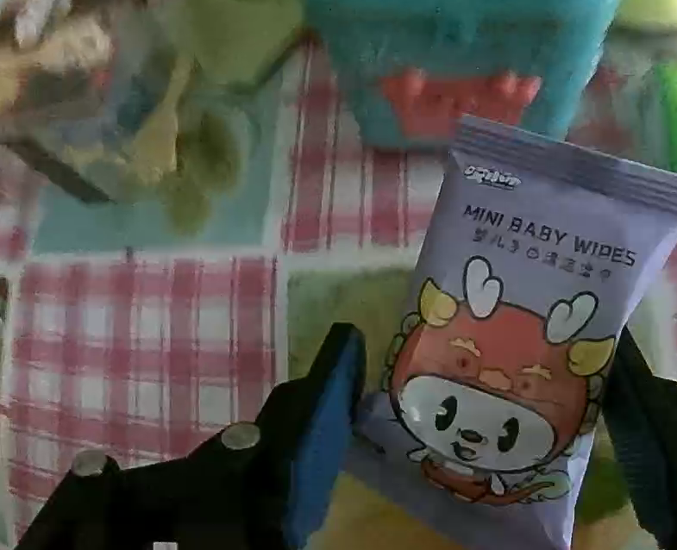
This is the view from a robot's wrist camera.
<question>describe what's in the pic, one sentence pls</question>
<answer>A gripper holds a small packet of mini baby wipes with a cartoon character on it, above a checked and patterned cloth with a teal container and other items in the background.</answer>
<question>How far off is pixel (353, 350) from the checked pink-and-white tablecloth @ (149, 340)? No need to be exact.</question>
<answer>93 millimetres.</answer>
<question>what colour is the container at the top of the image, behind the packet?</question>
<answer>It's teal, with a reddish-pink part on the front.</answer>
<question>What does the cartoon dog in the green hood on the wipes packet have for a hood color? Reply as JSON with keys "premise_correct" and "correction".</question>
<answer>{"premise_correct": false, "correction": "The hood on the cartoon character is red-orange, not green."}</answer>
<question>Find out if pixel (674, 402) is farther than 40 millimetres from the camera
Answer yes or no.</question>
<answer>Yes.</answer>
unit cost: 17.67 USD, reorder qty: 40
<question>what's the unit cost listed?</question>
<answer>17.67 USD</answer>
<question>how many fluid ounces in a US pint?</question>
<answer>16 US fluid ounces</answer>
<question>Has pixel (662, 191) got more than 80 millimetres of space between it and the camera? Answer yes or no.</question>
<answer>Yes.</answer>
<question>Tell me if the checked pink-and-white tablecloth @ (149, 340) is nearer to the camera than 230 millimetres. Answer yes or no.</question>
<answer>Yes.</answer>
